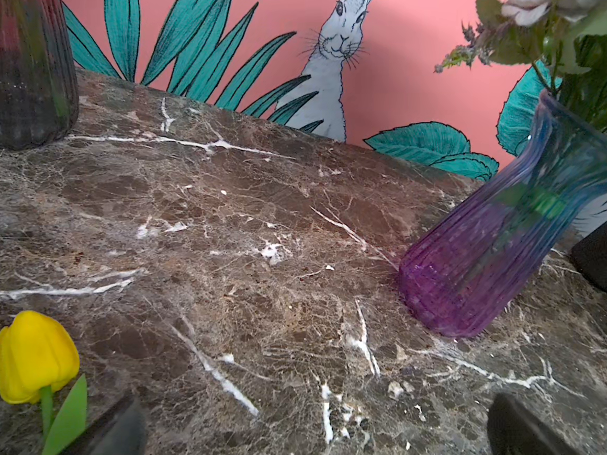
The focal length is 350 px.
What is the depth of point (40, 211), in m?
0.280
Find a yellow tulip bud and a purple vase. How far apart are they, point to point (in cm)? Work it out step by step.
Yellow tulip bud: pixel (37, 352), depth ~ 18.7 cm
Purple vase: pixel (466, 269), depth ~ 32.2 cm
Gap in the image plane ~ 28.7 cm
Depth gap = 32.2 - 18.7 = 13.5 cm
Total distance = sqrt(gap in the image plane**2 + depth gap**2) = sqrt(28.7**2 + 13.5**2) = 31.7 cm
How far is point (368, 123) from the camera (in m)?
0.620
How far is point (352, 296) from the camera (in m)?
0.353
